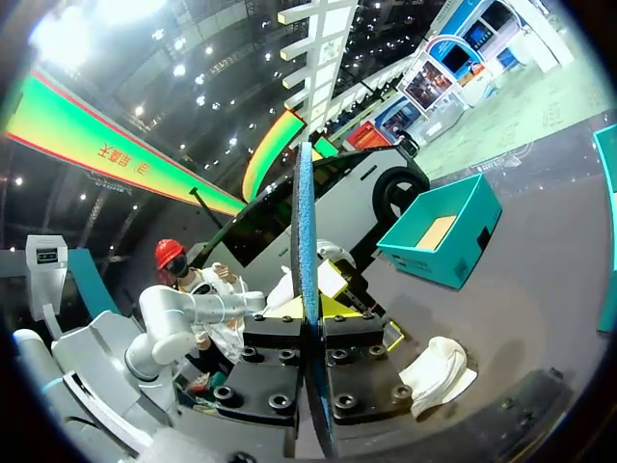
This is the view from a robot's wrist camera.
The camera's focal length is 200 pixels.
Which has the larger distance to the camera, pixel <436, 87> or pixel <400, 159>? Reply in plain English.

The farther one is pixel <436, 87>.

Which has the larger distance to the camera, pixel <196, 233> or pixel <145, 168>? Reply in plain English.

The farther one is pixel <196, 233>.

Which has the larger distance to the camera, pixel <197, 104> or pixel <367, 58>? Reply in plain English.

The farther one is pixel <367, 58>.

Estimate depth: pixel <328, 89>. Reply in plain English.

It's about 694 cm away.

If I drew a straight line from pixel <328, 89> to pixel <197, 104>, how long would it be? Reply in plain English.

Roughly 501 cm.

